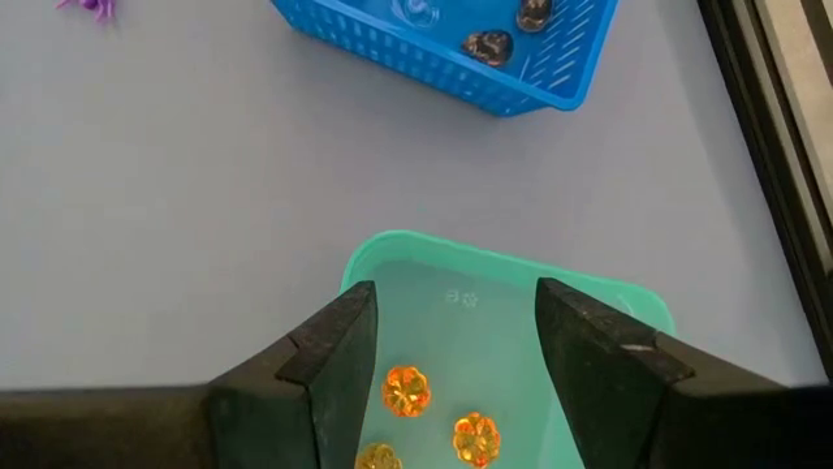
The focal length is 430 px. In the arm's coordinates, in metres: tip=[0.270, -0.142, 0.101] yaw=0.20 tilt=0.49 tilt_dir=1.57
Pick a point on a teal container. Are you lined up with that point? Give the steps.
Teal container: pixel (456, 291)
Where the gripper would land: (414, 298)
Error right in the picture ≈ 0.021 m
Error up in the picture ≈ 0.004 m
Picture right, in the arm's axes = (cos(yaw), sin(yaw)) = (cos(0.20), sin(0.20)) = (0.980, 0.199)
Picture up, in the arm's axes = (-sin(yaw), cos(yaw)) = (-0.199, 0.980)
Move = error right · picture right + error up · picture up = 0.021 · (0.980, 0.199) + 0.004 · (-0.199, 0.980) = (0.020, 0.008) m
Target = tip + move = (0.270, -0.142) + (0.020, 0.008) = (0.290, -0.134) m
Length of the move = √(0.020² + 0.008²) = 0.022 m
Lined up (within 0.02 m)? 0.022 ≥ 0.02, so no
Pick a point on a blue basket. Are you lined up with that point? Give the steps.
Blue basket: pixel (404, 33)
Where the gripper would land: (414, 298)
Error right in the picture ≈ -0.010 m
Error up in the picture ≈ 0.103 m
Picture right, in the arm's axes = (cos(yaw), sin(yaw)) = (cos(0.20), sin(0.20)) = (0.980, 0.199)
Picture up, in the arm's axes = (-sin(yaw), cos(yaw)) = (-0.199, 0.980)
Move = error right · picture right + error up · picture up = -0.010 · (0.980, 0.199) + 0.103 · (-0.199, 0.980) = (-0.030, 0.099) m
Target = tip + move = (0.270, -0.142) + (-0.030, 0.099) = (0.240, -0.043) m
Length of the move = √((-0.030)² + 0.099²) = 0.103 m
Lined up (within 0.02 m)? 0.103 ≥ 0.02, so no
